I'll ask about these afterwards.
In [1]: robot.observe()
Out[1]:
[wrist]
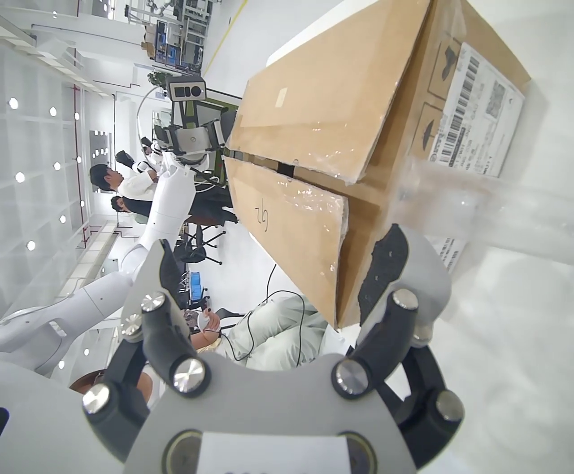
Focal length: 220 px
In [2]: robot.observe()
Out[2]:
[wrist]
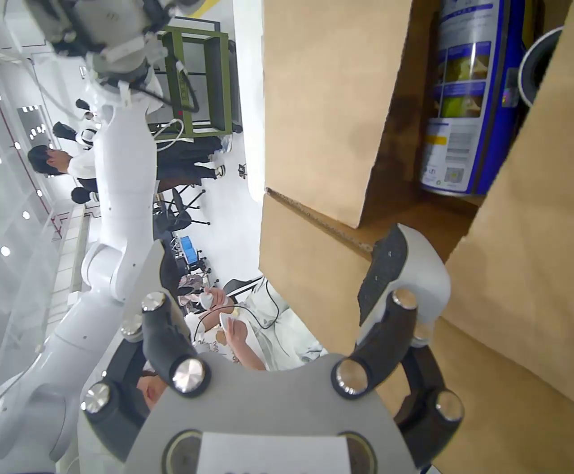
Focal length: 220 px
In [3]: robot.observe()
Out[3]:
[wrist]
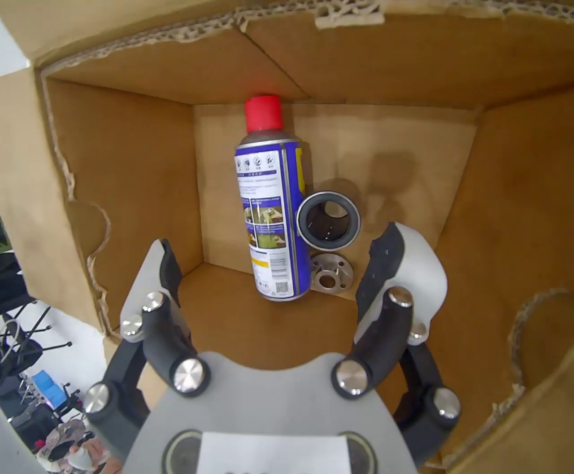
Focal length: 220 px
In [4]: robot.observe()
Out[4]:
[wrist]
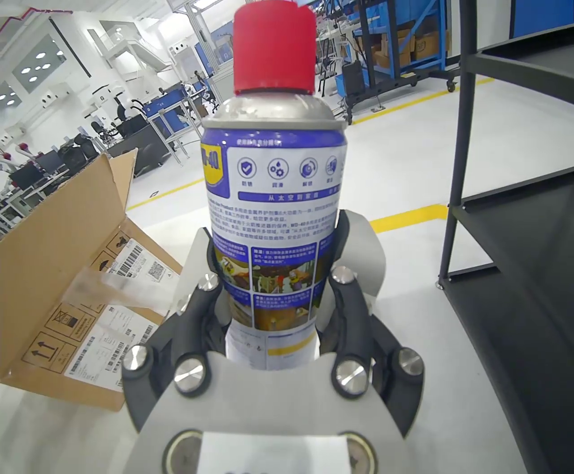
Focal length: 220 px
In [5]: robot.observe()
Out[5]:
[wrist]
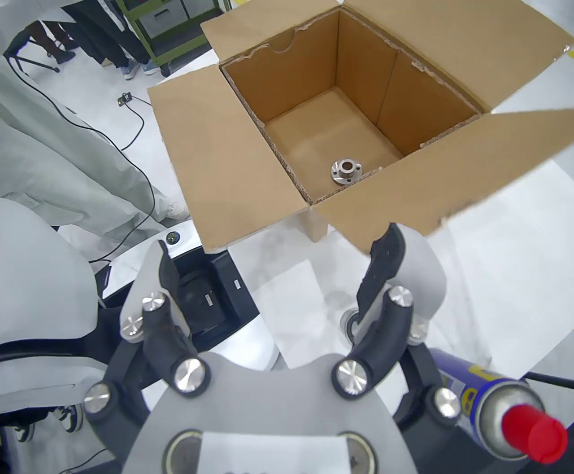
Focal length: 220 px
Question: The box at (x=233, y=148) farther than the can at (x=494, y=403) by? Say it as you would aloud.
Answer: Five inches.

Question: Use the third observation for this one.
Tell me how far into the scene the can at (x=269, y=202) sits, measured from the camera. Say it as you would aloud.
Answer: Seven inches.

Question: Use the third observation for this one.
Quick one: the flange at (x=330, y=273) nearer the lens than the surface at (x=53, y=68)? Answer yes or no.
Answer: No.

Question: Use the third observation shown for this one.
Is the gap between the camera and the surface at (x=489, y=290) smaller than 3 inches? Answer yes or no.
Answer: No.

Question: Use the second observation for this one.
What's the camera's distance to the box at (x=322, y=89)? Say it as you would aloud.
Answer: Six inches.

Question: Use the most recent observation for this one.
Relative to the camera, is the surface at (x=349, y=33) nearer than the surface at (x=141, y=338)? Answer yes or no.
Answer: No.

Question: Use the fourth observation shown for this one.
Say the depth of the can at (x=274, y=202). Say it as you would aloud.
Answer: Three inches.

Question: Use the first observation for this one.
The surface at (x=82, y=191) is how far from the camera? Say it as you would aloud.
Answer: Two hundred thirteen inches.

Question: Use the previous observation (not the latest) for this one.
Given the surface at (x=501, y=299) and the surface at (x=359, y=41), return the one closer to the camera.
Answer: The surface at (x=501, y=299).

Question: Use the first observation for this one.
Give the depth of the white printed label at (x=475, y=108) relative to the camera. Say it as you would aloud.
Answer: Five inches.

